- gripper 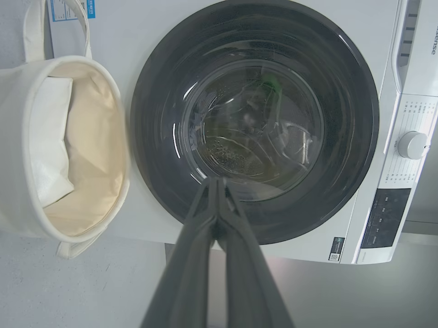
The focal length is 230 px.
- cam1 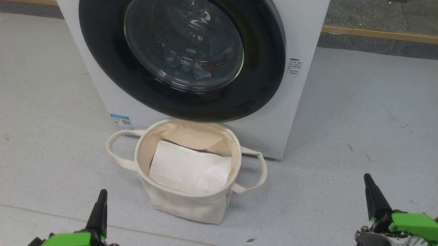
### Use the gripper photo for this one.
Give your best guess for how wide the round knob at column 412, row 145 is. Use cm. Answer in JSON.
{"result_cm": 5.3}

